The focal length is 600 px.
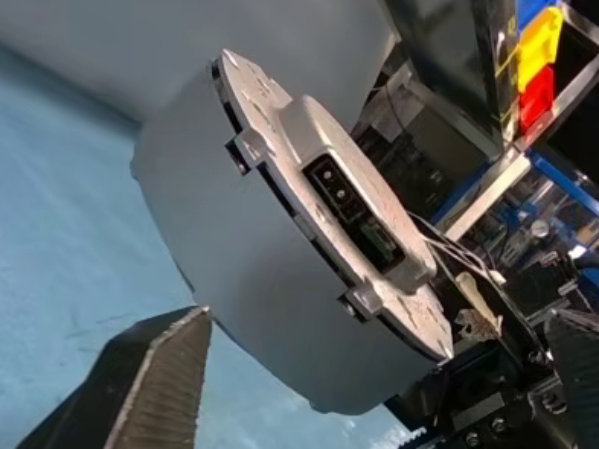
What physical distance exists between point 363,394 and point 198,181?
0.051 m

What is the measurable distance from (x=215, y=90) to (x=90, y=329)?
227 mm

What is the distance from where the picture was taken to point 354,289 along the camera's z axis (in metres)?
0.105

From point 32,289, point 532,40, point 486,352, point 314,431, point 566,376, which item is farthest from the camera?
point 532,40

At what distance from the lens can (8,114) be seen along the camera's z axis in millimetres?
486

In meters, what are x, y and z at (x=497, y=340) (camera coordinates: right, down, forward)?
(0.060, 0.035, 0.177)

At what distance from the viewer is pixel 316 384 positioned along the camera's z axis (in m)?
0.112

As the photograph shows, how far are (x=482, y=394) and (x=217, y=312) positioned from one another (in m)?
0.107

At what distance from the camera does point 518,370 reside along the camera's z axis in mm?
179

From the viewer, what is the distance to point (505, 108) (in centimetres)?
108.2

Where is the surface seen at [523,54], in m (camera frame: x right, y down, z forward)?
(0.355, -0.270, 0.952)

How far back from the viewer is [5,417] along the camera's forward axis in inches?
8.70

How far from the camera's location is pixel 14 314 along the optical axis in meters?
0.278

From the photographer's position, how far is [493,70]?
36.71 inches

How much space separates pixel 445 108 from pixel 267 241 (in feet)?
4.255

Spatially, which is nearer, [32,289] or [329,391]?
[329,391]

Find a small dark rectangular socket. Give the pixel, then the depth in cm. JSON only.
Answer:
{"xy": [349, 206], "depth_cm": 11.9}

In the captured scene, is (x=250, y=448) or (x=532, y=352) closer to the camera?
(x=532, y=352)
